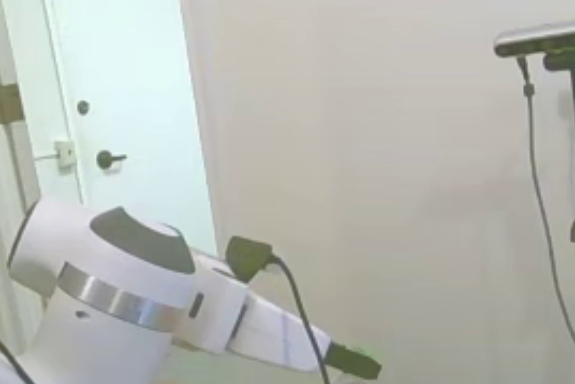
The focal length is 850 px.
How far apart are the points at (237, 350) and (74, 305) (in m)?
0.144
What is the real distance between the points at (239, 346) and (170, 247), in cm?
11.3
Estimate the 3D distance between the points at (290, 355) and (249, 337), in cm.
3.7
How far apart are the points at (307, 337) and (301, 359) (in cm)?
1.8
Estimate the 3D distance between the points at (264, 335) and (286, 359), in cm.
2.7
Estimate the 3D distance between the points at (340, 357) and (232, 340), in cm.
13.9
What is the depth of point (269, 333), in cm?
68.5
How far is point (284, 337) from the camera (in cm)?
68.8
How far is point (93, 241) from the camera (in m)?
0.609
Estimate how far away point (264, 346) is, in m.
0.685
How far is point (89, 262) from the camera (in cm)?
60.5
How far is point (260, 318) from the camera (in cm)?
68.4
